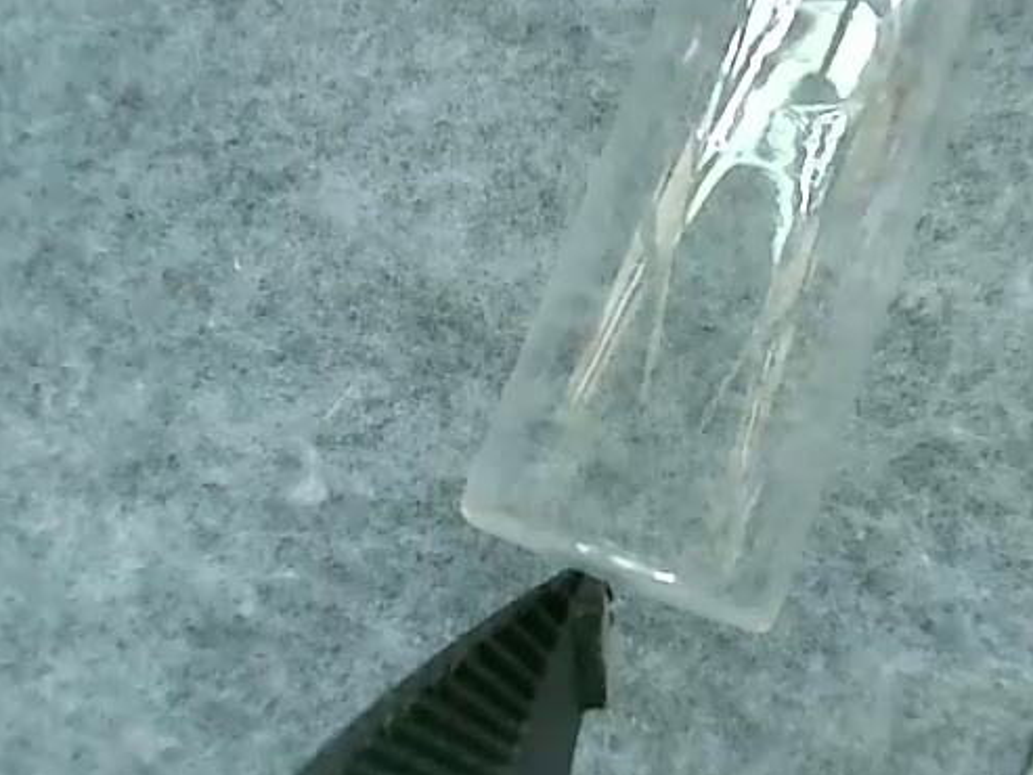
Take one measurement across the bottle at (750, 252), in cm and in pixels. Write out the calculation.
Actual span: about 5.0 cm
Edges: (586, 187), (889, 308)
Span in pixels = sqrt((889 - 586)^2 + (308 - 187)^2) = 326 px
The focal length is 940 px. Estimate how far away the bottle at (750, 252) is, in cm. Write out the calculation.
Distance from the camera = focal length * actual span / span in pixels = 940 * 5.0 / 326 = 14.4 cm
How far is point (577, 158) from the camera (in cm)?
14.7
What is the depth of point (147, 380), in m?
0.15
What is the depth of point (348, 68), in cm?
15.1
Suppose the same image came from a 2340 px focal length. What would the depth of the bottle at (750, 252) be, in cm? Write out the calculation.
Distance from the camera = focal length * actual span / span in pixels = 2340 * 5.0 / 326 = 35.9 cm
